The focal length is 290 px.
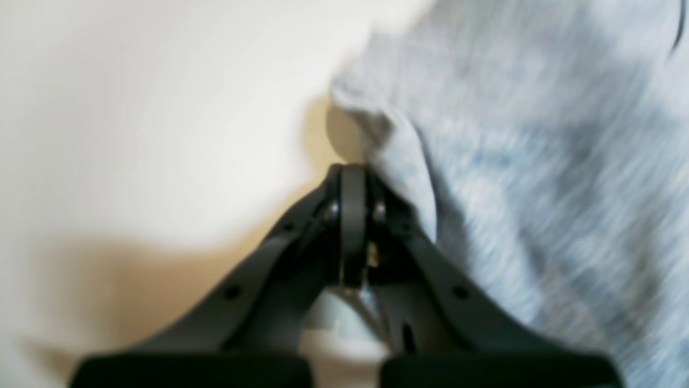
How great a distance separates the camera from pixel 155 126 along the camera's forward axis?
15.1 centimetres

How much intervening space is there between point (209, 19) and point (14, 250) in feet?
0.566

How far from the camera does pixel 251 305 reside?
0.197ft

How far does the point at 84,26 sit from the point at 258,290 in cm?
18.1

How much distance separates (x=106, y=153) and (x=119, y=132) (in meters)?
0.014

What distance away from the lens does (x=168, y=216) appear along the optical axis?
0.155 metres

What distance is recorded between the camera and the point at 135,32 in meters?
0.147

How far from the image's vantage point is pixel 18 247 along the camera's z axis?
0.538 feet

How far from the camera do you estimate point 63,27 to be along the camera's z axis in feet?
0.491

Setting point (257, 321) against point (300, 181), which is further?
point (300, 181)

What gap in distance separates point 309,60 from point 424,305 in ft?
0.400

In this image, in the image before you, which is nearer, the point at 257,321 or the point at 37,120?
the point at 257,321

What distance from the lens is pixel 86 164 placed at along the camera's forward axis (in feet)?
0.513

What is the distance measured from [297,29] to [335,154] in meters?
0.062

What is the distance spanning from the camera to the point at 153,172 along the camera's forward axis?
0.505 ft

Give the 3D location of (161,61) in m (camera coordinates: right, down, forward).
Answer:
(-0.096, -0.069, 0.147)

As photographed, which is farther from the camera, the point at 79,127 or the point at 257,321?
the point at 79,127

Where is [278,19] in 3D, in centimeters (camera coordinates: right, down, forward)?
(-3.5, -8.6, 14.0)

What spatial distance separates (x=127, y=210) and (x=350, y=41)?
0.147m

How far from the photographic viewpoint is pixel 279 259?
0.075 metres

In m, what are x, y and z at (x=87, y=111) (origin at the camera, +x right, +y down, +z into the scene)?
(-0.140, -0.046, 0.153)
